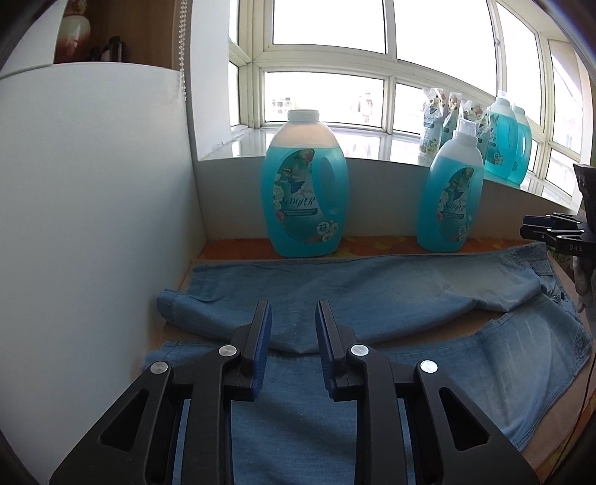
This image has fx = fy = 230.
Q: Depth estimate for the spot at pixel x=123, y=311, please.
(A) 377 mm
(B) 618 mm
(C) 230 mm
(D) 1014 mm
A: C
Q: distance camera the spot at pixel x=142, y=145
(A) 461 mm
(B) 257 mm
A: B
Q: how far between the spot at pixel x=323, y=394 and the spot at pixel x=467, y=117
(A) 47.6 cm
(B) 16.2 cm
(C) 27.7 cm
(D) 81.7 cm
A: D
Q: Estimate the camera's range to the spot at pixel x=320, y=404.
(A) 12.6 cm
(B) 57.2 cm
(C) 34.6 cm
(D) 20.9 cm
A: D
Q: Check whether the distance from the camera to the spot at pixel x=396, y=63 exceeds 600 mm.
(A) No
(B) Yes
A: B
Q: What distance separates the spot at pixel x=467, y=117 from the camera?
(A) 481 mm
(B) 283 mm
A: A
